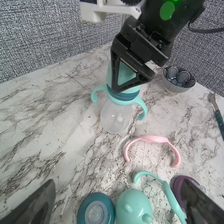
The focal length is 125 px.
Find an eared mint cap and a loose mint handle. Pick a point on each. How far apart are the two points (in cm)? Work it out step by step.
Eared mint cap: pixel (134, 207), depth ≈ 20.1 cm
Loose mint handle: pixel (164, 185), depth ≈ 24.1 cm
Gap in the image plane ≈ 6.6 cm
Depth gap = 24.1 - 20.1 = 4.0 cm
Distance = √(gap in the image plane² + depth gap²) = √(6.6² + 4.0²) = 7.7 cm
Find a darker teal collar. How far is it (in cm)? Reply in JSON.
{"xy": [123, 96], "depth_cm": 23.4}
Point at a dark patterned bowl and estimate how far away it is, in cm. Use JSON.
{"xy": [178, 79], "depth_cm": 47.4}
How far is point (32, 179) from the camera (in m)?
0.24
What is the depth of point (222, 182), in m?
0.30
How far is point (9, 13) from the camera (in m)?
0.35
